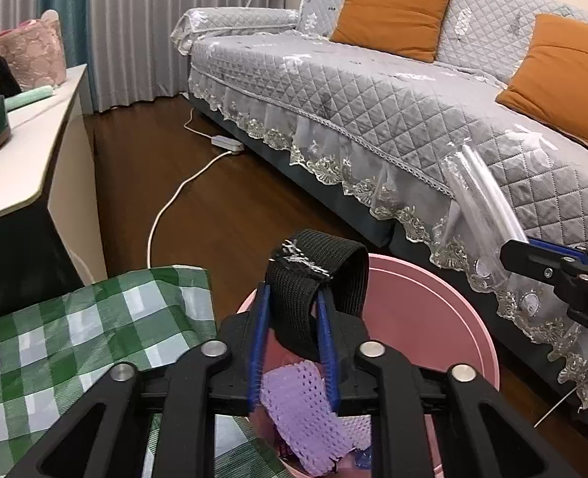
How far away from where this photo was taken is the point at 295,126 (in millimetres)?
742

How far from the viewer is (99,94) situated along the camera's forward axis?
4.890 feet

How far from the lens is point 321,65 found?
600 mm

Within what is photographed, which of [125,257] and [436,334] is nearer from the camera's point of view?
[436,334]

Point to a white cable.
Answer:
(172,199)

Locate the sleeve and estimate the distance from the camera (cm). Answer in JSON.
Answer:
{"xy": [481, 195], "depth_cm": 16.3}

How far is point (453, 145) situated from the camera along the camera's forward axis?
0.416 m

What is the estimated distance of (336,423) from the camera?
1.061ft

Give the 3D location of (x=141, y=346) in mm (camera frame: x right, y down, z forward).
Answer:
(-110, 80, 189)

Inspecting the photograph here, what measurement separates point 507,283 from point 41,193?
58.8 cm

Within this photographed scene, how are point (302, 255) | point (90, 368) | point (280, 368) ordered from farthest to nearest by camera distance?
point (280, 368) > point (90, 368) > point (302, 255)

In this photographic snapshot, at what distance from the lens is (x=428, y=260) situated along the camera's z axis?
562 mm

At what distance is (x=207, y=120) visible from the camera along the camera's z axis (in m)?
1.410

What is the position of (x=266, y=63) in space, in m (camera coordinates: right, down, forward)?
(-0.079, -0.492, 0.748)

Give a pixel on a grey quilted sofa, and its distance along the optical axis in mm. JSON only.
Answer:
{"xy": [441, 111], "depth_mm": 416}

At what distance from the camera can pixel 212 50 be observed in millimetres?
1010

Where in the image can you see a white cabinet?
(0, 170)

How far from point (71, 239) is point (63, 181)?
69mm

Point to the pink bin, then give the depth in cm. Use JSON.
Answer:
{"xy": [451, 313], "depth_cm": 28.9}

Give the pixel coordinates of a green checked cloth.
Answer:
(24, 352)

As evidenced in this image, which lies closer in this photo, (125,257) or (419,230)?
(419,230)

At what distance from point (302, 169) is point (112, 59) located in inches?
63.69

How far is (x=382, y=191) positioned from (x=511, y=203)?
25.7 cm
